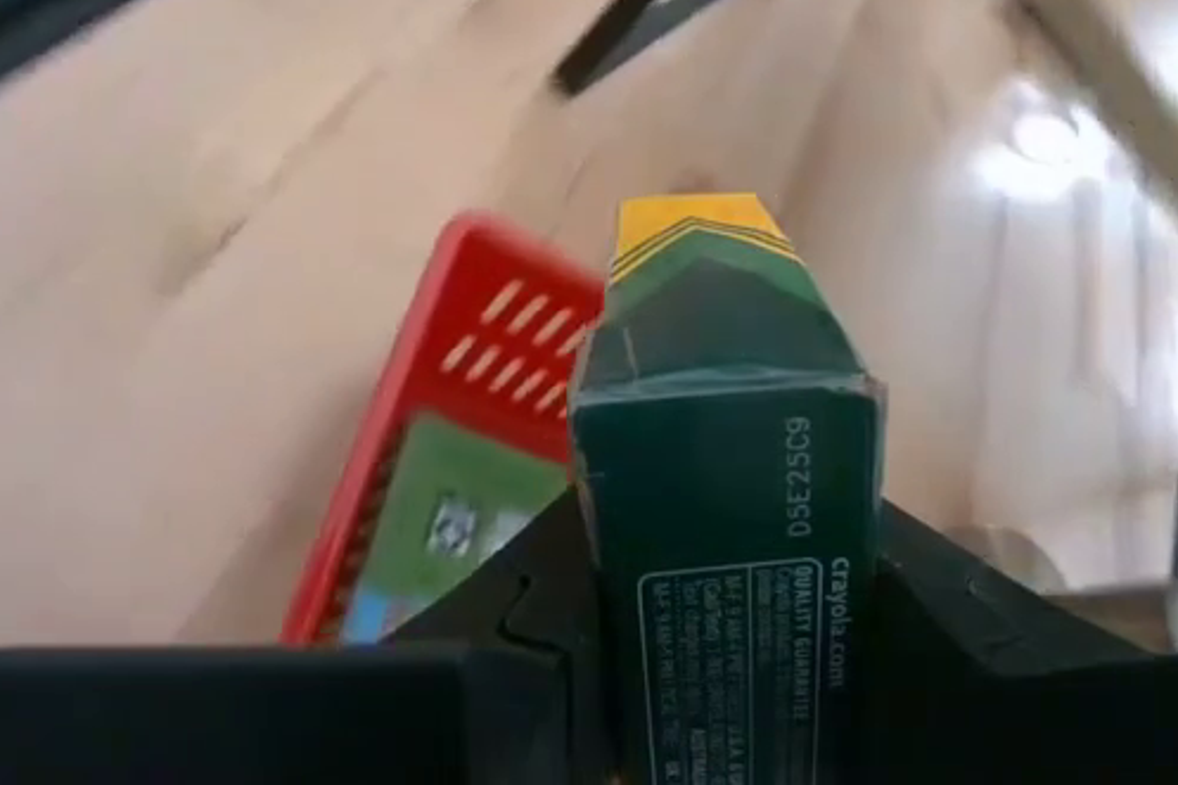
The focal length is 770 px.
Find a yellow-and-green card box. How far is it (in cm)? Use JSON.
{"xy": [726, 394], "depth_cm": 6.4}
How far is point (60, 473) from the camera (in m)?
0.157
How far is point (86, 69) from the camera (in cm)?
18.8
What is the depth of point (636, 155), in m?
0.291
